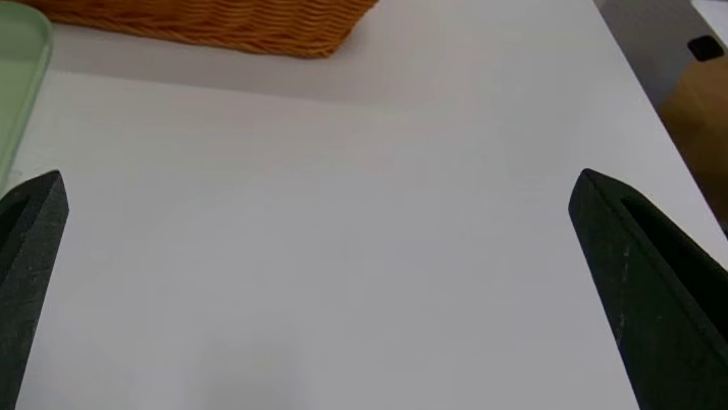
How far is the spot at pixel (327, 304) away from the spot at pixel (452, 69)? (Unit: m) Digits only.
0.224
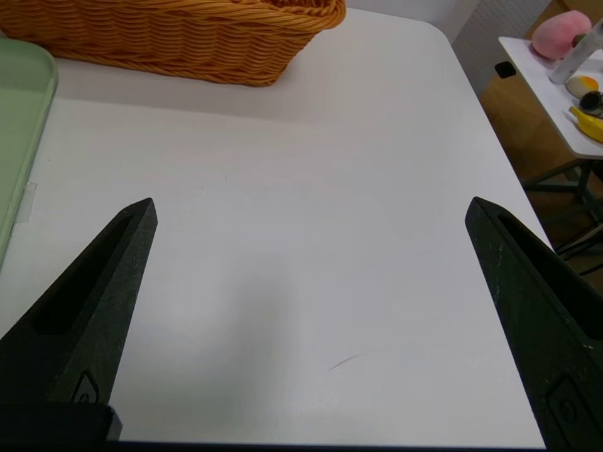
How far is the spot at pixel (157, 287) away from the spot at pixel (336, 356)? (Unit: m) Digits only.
0.115
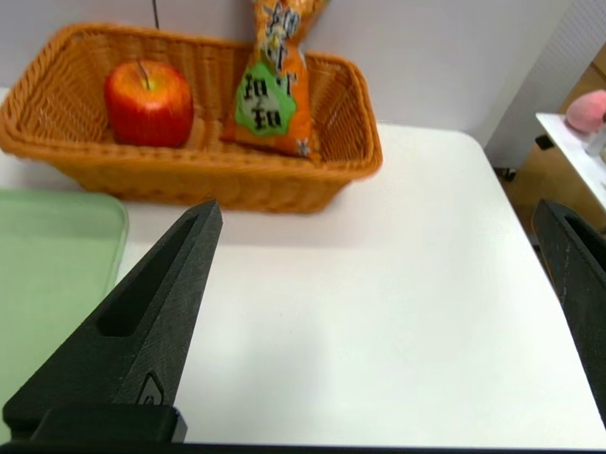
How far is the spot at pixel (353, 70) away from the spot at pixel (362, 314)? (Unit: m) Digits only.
0.257
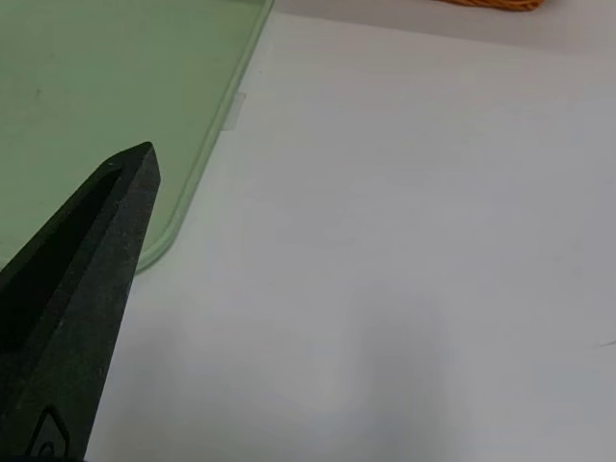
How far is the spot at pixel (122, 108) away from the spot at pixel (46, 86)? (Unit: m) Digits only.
0.047
